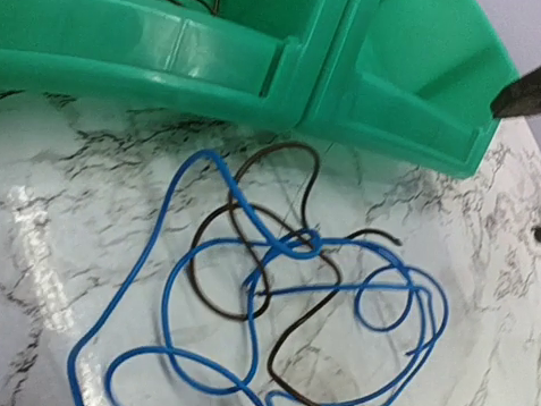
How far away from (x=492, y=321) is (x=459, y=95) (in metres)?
0.140

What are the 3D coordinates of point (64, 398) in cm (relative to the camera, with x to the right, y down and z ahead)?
(-5.6, 5.1, 8.2)

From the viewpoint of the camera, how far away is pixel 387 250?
16.8 cm

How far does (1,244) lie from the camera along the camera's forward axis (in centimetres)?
8.9

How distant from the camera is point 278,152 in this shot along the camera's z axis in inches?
6.19

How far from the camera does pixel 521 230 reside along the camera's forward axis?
0.284 metres

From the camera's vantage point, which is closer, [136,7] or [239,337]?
[136,7]

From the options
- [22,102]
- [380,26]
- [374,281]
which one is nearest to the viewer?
[22,102]

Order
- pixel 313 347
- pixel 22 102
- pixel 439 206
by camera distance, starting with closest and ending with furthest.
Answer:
pixel 22 102, pixel 313 347, pixel 439 206

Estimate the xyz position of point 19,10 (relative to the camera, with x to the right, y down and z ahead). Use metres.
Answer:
(-0.059, -0.047, 0.070)

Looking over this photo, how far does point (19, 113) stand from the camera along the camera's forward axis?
0.104 metres

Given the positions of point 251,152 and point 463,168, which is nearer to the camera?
point 251,152

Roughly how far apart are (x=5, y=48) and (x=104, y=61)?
0.026 metres

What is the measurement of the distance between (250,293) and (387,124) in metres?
0.081

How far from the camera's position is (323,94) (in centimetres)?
11.9

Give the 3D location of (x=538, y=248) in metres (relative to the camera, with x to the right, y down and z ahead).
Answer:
(0.252, 0.039, 0.299)

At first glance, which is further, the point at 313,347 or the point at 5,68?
the point at 313,347

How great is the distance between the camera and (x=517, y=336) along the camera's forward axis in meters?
0.222

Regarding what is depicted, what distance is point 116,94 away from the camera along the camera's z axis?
3.71 inches

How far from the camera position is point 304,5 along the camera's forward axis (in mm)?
108

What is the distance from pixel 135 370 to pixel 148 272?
29 mm

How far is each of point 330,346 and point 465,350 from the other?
99mm
